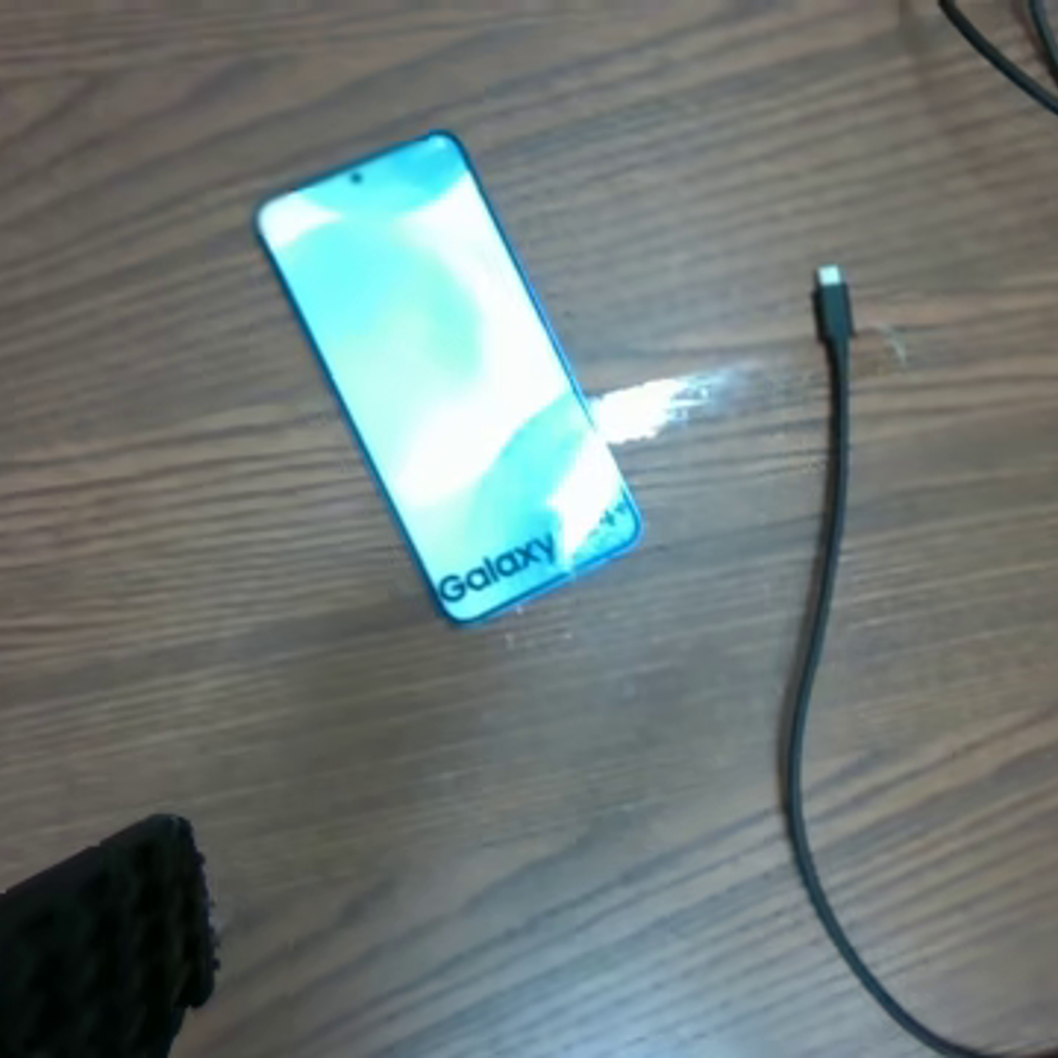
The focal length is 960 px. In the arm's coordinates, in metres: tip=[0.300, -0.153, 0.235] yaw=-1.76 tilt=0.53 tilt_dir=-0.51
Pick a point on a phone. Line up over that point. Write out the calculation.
Phone: pixel (445, 371)
Where the gripper would land: (538, 656)
Error right in the picture ≈ -0.033 m
Error up in the picture ≈ 0.097 m
Picture right, in the arm's axes = (cos(yaw), sin(yaw)) = (cos(-1.76), sin(-1.76)) = (-0.188, -0.982)
Picture up, in the arm's axes = (-sin(yaw), cos(yaw)) = (0.982, -0.188)
Move = error right × picture right + error up × picture up = -0.033 × (-0.188, -0.982) + 0.097 × (0.982, -0.188) = (0.101, 0.014) m
Goal = tip + move = (0.300, -0.153) + (0.101, 0.014) = (0.401, -0.139) m
Length of the move = √(0.101² + 0.014²) = 0.102 m
Lined up already (within 0.02 m)? 0.102 ≥ 0.02, so no
